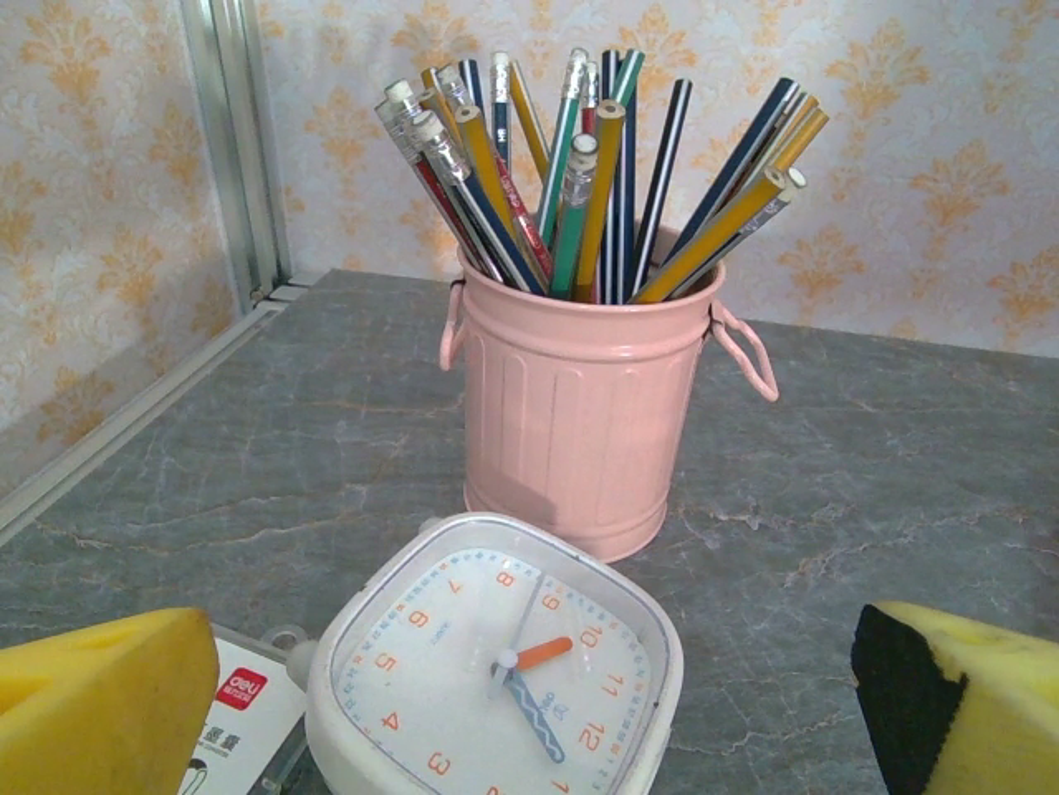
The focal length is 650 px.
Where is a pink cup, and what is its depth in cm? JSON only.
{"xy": [579, 388], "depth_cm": 21.7}
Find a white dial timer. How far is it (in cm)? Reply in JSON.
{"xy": [498, 663], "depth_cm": 18.0}
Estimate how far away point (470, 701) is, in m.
0.17
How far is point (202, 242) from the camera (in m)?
0.47
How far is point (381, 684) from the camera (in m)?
0.17
